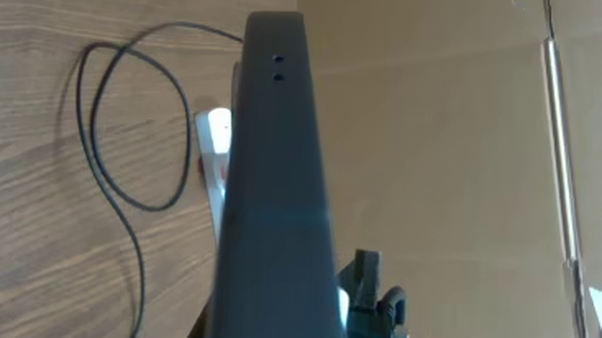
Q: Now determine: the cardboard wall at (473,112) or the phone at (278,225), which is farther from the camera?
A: The cardboard wall is deeper.
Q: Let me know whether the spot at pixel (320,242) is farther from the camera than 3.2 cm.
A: Yes.
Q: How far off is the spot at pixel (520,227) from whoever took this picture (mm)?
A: Estimated at 960 mm.
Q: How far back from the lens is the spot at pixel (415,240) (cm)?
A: I'd estimate 104.2 cm.
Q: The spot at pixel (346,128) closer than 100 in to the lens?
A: Yes.
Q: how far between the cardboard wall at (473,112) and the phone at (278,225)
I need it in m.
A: About 0.933 m.
